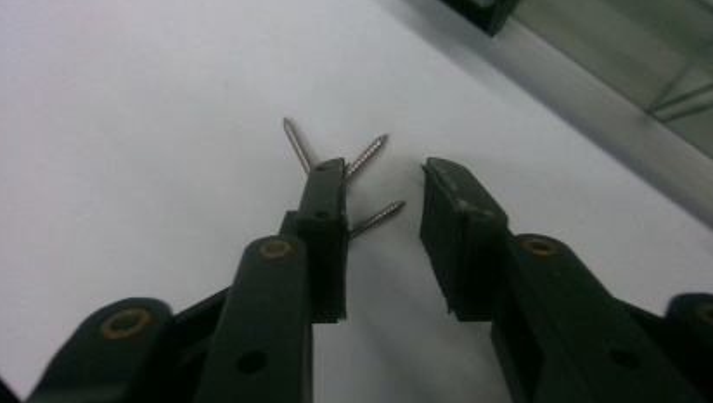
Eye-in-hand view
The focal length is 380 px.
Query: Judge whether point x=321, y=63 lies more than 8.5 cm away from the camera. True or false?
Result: True
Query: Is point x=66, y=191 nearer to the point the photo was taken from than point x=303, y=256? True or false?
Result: False
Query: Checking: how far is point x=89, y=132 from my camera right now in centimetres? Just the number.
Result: 13.0
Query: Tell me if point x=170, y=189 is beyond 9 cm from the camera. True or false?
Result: True
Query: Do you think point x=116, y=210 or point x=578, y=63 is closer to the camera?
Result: point x=578, y=63
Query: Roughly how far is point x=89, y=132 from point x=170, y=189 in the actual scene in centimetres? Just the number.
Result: 3.7
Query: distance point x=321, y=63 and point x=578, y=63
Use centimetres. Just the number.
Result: 7.3
